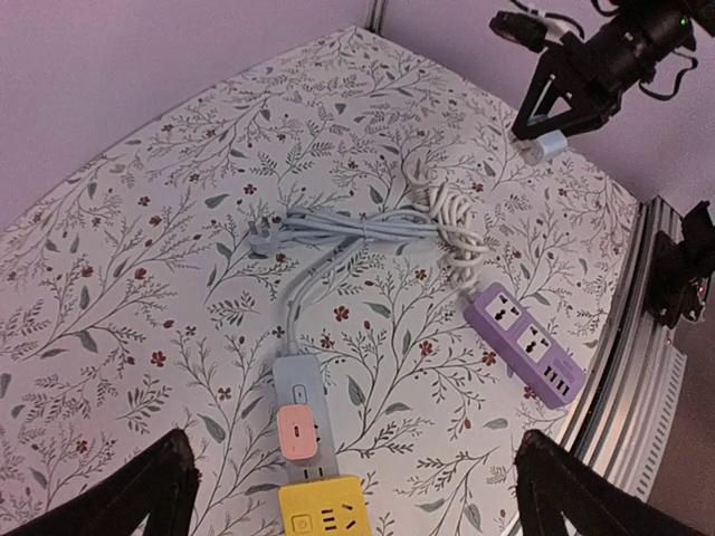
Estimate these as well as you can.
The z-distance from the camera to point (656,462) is 33.3 cm.
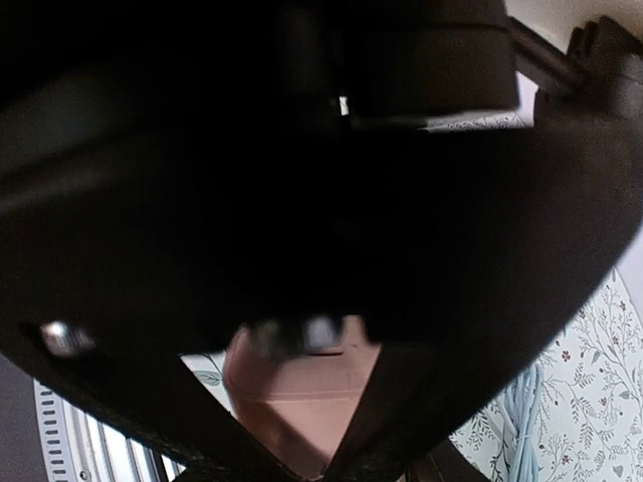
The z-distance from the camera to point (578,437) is 31.2 cm.
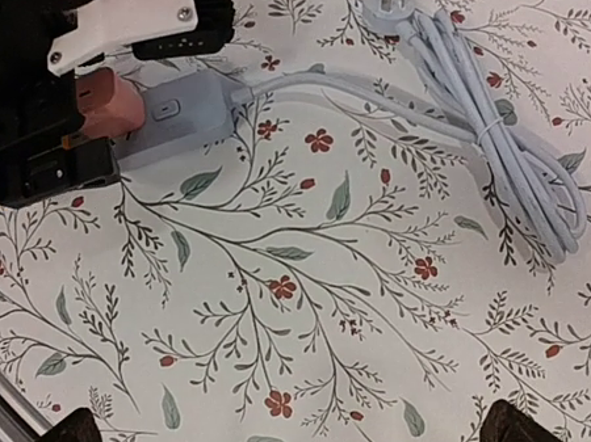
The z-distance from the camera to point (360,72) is 29.0 cm.
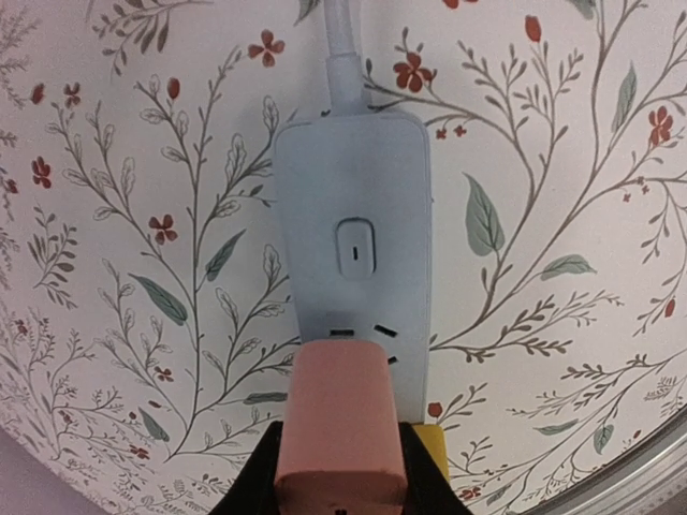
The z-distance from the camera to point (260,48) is 11.0 cm.
